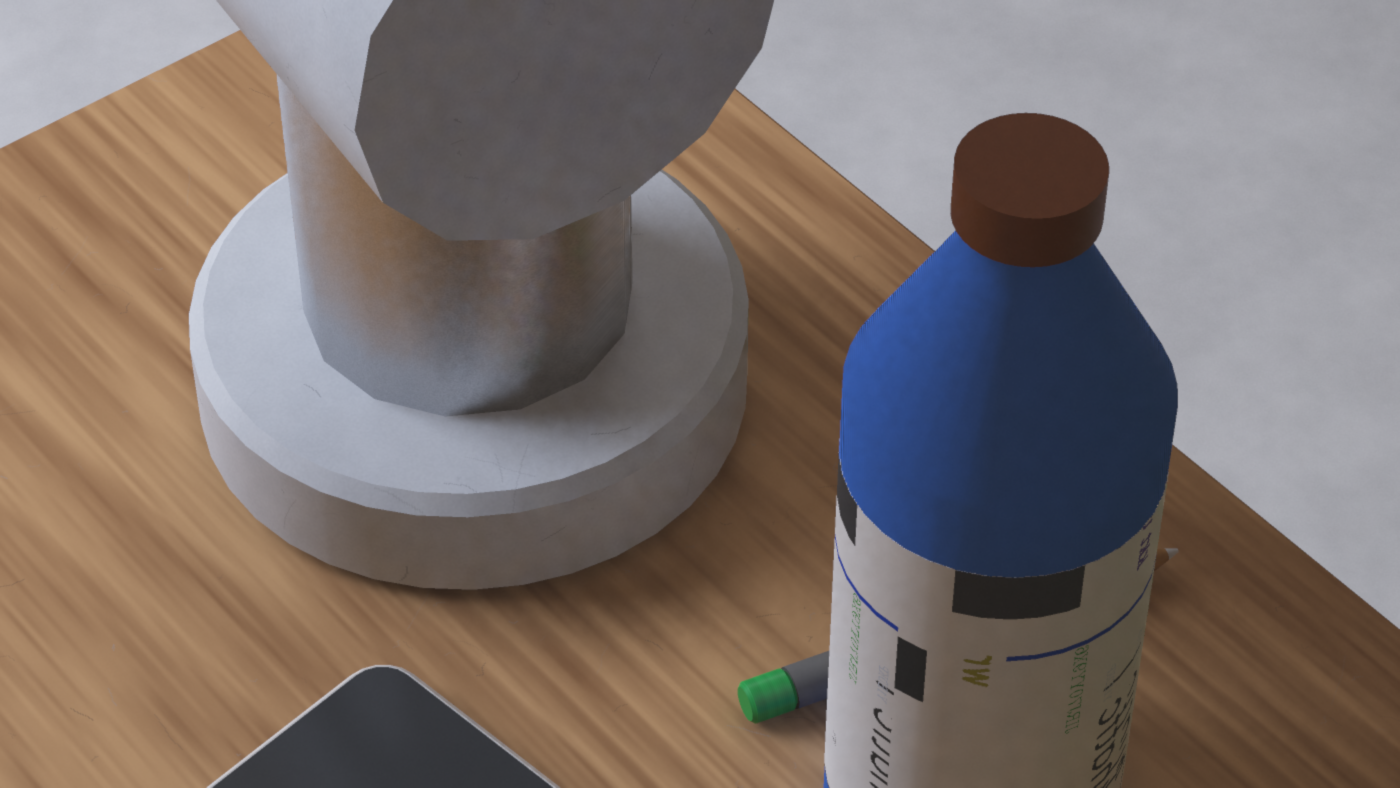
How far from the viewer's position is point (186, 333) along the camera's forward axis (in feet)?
3.04

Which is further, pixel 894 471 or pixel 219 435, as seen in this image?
pixel 219 435

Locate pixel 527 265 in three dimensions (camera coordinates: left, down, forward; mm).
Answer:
(41, -30, 825)

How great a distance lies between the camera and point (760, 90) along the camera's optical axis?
191.9 centimetres

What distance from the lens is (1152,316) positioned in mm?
1799

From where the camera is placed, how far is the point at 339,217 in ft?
2.70

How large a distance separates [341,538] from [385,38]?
0.17 metres

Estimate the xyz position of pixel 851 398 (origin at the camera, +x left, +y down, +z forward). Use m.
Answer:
(-0.031, 0.001, 0.711)

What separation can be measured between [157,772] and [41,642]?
0.169 feet

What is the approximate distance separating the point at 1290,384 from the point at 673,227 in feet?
3.01

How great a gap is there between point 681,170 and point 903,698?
0.856 feet

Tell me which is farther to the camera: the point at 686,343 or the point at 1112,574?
the point at 686,343

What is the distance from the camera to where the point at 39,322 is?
0.93 m

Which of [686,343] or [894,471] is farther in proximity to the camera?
[686,343]

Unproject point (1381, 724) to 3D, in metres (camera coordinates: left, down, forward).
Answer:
(-0.164, 0.079, 0.836)

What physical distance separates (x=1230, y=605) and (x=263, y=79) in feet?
1.06

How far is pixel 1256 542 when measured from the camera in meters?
0.88

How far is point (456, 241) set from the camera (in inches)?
32.06

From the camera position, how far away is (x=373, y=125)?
0.74 metres

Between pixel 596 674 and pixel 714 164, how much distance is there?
184mm

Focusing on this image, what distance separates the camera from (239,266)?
0.89m
